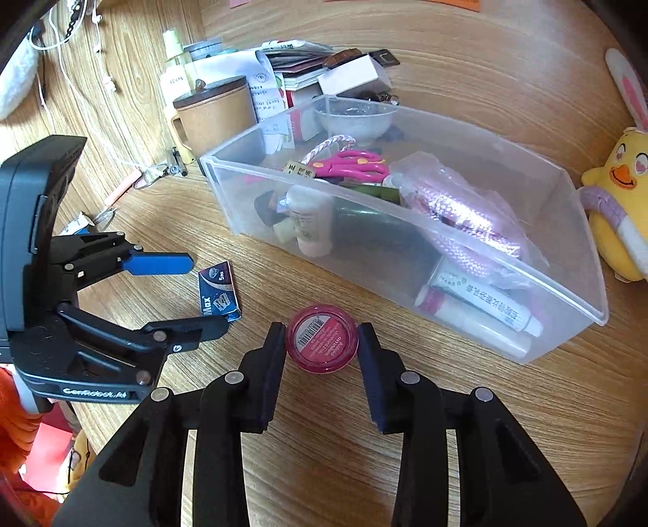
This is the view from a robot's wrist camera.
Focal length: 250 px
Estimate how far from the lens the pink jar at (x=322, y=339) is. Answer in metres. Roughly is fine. 0.12
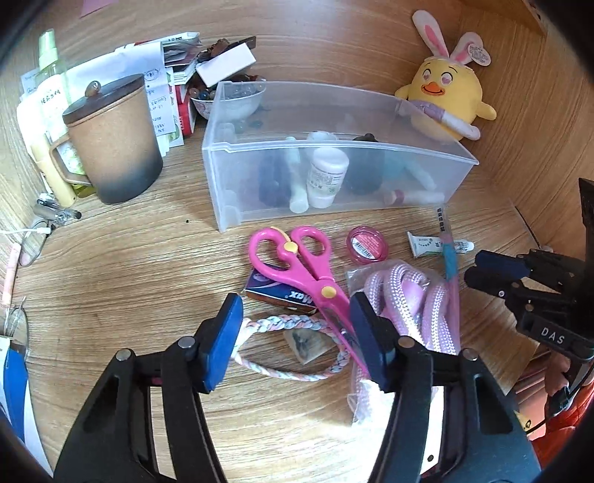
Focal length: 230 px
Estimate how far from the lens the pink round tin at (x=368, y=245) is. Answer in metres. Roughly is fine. 0.17
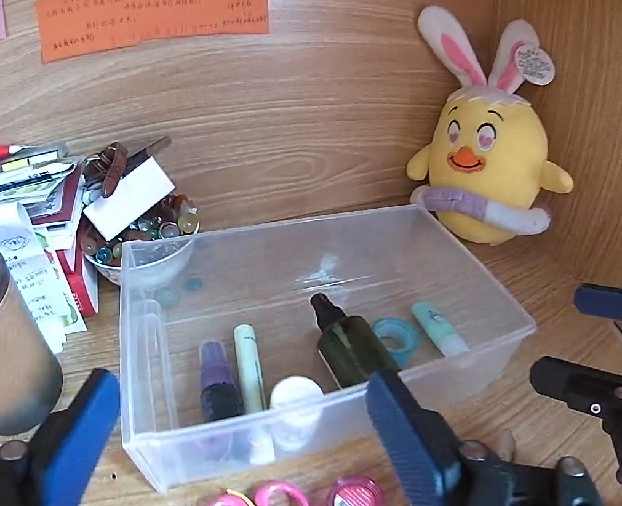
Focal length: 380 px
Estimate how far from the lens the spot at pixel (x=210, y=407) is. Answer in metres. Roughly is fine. 0.21
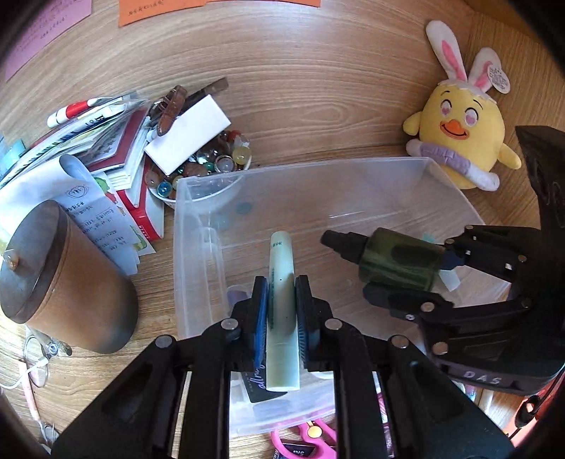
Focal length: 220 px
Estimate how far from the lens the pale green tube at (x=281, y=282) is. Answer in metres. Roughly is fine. 0.12
